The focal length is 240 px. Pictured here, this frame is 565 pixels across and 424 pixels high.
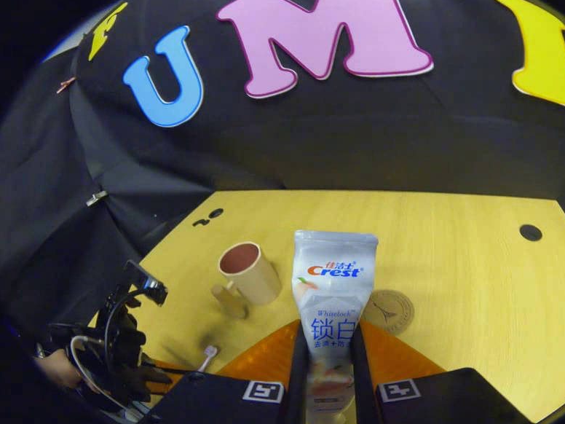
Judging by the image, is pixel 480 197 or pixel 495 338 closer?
pixel 495 338

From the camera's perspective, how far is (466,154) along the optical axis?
1.157ft

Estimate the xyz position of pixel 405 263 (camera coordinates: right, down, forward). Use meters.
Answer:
(0.207, 0.100, 0.351)

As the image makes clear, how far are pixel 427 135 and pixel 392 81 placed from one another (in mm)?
139

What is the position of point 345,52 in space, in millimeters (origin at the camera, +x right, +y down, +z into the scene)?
(88, -311, 301)

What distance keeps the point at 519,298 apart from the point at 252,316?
43.8 cm

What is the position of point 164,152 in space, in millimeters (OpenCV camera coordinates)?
(-430, -237, 739)

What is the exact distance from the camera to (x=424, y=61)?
0.254 metres

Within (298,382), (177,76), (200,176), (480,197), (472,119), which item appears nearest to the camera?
(298,382)

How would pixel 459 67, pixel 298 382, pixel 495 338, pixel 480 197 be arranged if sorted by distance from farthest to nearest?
pixel 480 197 > pixel 459 67 > pixel 495 338 > pixel 298 382

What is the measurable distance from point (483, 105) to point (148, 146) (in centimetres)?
95.1

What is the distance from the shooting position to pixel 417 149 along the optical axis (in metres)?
0.406

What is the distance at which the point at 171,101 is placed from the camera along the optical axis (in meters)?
0.517

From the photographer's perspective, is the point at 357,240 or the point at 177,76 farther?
the point at 177,76

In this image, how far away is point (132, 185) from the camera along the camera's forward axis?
83.3cm

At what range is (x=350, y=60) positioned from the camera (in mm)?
310

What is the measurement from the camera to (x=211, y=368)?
0.279 meters

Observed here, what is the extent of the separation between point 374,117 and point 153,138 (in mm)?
696

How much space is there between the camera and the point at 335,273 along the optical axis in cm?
12.4

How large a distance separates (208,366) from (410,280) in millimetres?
365

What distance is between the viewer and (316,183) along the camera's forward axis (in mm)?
622

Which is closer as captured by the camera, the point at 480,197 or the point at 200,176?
the point at 480,197

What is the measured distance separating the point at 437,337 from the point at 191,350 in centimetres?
38.9
